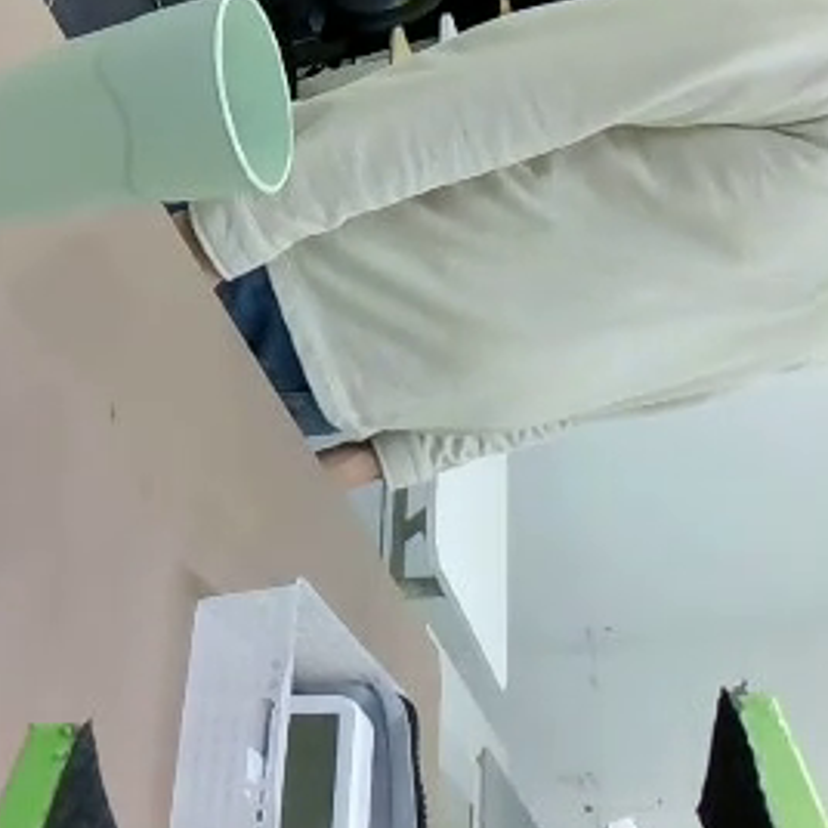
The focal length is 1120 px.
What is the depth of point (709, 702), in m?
3.59
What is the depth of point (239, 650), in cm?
70.1
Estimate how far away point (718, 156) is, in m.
0.82
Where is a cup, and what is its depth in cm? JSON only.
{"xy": [109, 112], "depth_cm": 43.6}
